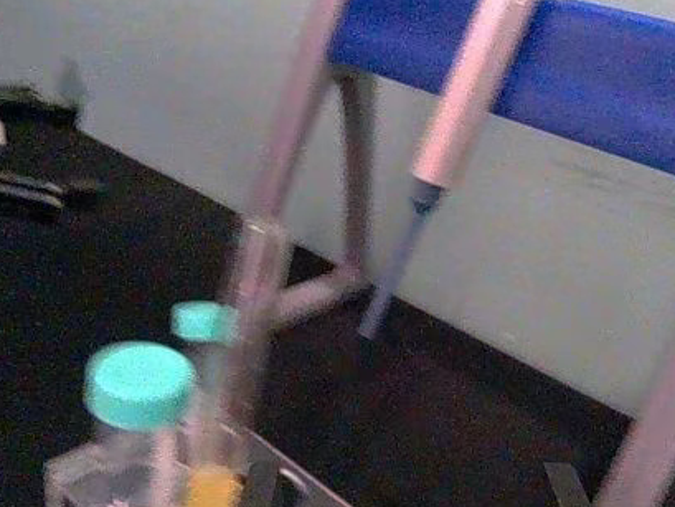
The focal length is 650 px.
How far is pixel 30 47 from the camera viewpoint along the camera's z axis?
88.7 cm

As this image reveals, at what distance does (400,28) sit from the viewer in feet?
1.295

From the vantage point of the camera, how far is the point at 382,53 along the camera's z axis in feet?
1.320

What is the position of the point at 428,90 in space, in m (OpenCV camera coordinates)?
(0.054, -0.096, 0.384)

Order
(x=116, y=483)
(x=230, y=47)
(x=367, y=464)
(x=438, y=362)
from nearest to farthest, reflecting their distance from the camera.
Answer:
(x=116, y=483) → (x=367, y=464) → (x=438, y=362) → (x=230, y=47)

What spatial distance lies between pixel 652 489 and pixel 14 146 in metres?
0.739

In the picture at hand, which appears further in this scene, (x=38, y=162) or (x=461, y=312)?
(x=38, y=162)

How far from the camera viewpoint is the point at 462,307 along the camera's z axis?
55.0 cm

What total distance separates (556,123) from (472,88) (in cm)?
4.8

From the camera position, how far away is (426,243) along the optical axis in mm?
560

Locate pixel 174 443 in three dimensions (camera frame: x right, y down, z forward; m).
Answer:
(-0.059, 0.069, 0.239)

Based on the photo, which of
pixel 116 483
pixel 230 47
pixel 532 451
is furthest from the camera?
pixel 230 47

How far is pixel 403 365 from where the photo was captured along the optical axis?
19.20 inches

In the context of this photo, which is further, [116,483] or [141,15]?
[141,15]

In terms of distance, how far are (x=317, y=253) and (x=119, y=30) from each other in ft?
1.174

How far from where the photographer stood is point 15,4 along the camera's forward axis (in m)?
0.883

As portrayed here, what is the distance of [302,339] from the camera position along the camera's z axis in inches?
19.75

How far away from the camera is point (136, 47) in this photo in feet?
2.458

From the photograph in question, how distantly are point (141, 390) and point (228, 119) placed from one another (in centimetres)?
49.7

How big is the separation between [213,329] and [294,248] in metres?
0.381

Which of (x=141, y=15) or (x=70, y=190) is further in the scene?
(x=141, y=15)

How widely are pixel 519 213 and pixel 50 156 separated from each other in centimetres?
53.9

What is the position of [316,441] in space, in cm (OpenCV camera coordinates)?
(-1.3, 11.6, 39.9)
